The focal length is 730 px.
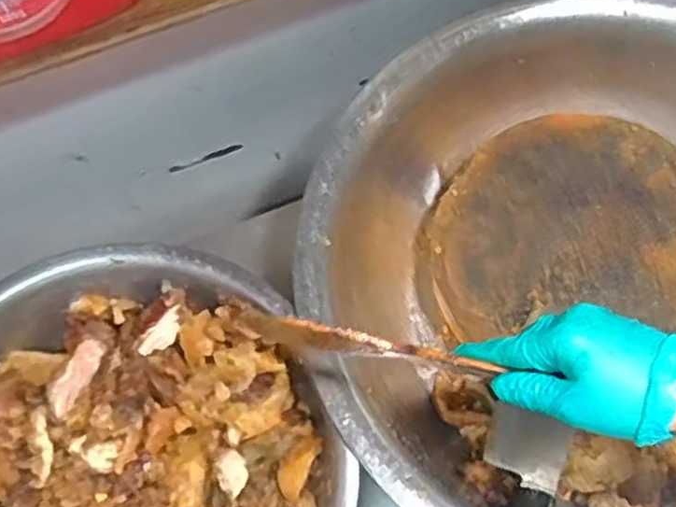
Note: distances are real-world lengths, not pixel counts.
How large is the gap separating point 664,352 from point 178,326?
44.8cm

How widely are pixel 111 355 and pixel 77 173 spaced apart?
0.361 metres

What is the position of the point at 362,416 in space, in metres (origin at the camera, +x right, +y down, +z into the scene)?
(0.023, 0.137, 0.613)

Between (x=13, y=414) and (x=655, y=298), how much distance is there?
599 mm

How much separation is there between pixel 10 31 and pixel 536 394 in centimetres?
35.3

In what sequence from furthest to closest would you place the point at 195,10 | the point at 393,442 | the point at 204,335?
the point at 204,335 → the point at 393,442 → the point at 195,10

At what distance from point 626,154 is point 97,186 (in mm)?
666

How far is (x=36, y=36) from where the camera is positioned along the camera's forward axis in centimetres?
41.2

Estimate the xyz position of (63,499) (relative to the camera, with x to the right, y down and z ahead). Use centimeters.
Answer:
(-22.8, 21.2, 68.1)

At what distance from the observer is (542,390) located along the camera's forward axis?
0.444 meters

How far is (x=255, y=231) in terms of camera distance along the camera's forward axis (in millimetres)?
863

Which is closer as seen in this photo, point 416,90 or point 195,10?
point 195,10

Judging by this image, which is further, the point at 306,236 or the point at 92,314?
the point at 92,314

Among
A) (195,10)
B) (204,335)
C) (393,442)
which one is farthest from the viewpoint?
(204,335)

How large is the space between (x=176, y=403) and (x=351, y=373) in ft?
0.537

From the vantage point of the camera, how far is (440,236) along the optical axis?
72.7cm

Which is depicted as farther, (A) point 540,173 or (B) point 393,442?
(A) point 540,173

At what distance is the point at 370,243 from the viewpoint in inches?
29.77

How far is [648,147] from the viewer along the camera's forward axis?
0.723 metres

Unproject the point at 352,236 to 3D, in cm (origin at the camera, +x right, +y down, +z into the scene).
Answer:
(1.7, -1.6, 71.5)

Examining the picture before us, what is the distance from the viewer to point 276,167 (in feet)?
3.486

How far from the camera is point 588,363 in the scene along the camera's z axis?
0.420 m

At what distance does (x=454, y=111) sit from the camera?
31.19 inches
